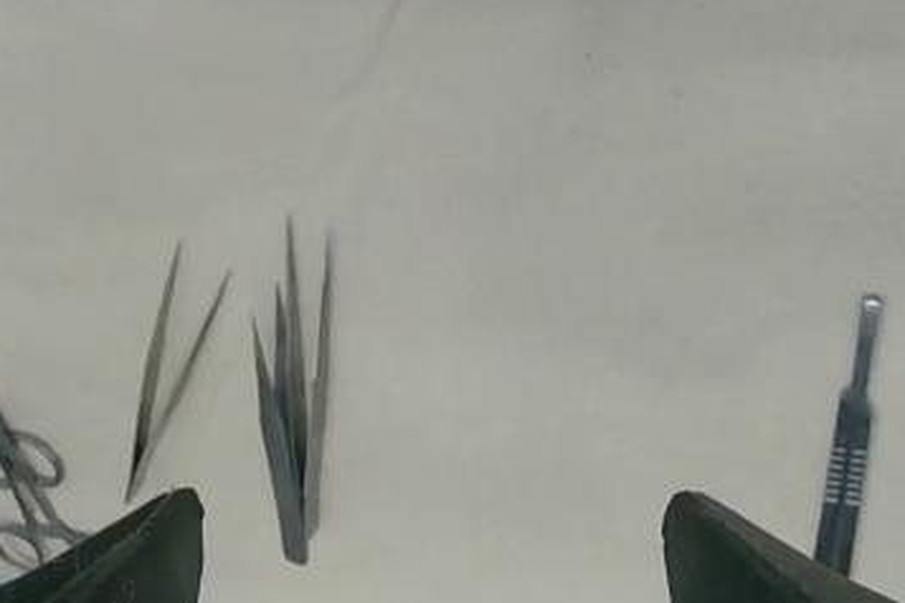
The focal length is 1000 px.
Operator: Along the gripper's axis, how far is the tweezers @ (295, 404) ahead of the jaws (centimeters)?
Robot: 12.7 centimeters
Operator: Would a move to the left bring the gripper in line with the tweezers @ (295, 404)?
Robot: Yes
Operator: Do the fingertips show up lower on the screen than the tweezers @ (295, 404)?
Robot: Yes
